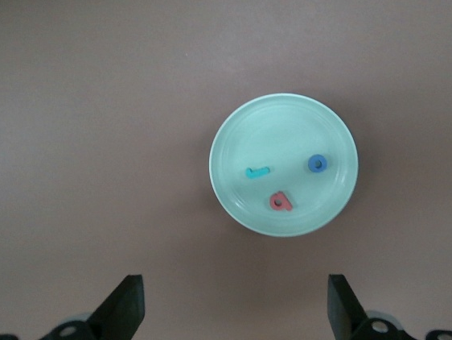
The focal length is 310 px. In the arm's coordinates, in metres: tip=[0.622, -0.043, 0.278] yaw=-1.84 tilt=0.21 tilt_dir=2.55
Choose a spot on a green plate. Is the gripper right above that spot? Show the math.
Green plate: at (264, 147)
Where the gripper would land: (262, 150)
Offset right in the picture: about 0.004 m
Offset up in the picture: about 0.005 m
Picture right, in the arm's axes = (cos(yaw), sin(yaw)) = (cos(-1.84), sin(-1.84)) = (-0.266, -0.964)
Picture up, in the arm's axes = (-sin(yaw), cos(yaw)) = (0.964, -0.266)
Move = offset right * picture right + offset up * picture up = 0.004 * (-0.266, -0.964) + 0.005 * (0.964, -0.266) = (0.004, -0.005) m
Goal = tip + move = (0.622, -0.043) + (0.004, -0.005) = (0.626, -0.048) m
Length of the move = sqrt(0.004^2 + (-0.005)^2) = 0.006 m
Lined up (within 0.02 m)? 0.006 < 0.02, so yes
